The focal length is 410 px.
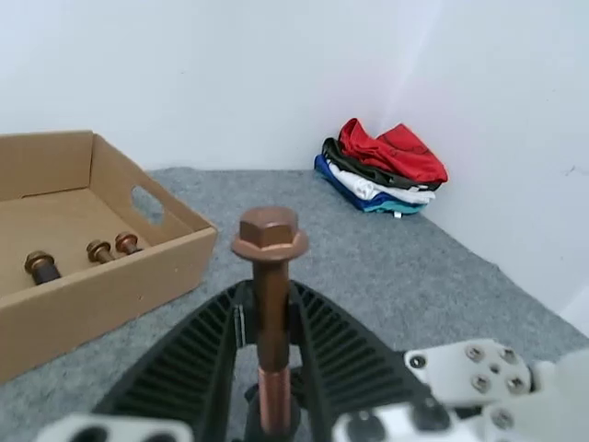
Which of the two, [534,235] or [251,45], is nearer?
[251,45]

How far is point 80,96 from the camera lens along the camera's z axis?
439 millimetres

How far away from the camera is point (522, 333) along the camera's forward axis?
52.6 cm

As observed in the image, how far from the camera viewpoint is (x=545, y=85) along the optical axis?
588mm

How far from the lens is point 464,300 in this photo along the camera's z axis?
0.544 metres

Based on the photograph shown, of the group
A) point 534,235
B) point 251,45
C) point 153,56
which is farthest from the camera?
point 534,235

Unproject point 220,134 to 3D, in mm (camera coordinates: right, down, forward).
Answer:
(-101, -120, 577)

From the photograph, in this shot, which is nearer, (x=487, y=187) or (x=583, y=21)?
(x=583, y=21)

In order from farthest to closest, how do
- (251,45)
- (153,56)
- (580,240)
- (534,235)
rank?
(534,235) → (580,240) → (251,45) → (153,56)

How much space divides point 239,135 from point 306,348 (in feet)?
1.733

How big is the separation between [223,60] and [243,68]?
0.106ft

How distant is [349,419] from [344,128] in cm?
68.4

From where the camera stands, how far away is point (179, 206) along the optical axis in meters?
0.381

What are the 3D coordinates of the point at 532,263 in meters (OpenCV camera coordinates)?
(0.360, 0.064, 0.628)

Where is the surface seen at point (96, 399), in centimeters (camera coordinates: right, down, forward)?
(-12.7, 11.4, 26.8)

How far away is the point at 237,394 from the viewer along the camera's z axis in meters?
0.308

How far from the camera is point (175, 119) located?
1.710ft

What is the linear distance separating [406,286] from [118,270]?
35.7cm

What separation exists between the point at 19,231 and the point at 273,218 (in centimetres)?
34.2

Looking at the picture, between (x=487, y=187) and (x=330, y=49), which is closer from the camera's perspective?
(x=330, y=49)

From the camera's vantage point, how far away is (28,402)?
0.251 metres

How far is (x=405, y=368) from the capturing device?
8.9 cm

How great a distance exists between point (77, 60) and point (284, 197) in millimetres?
307
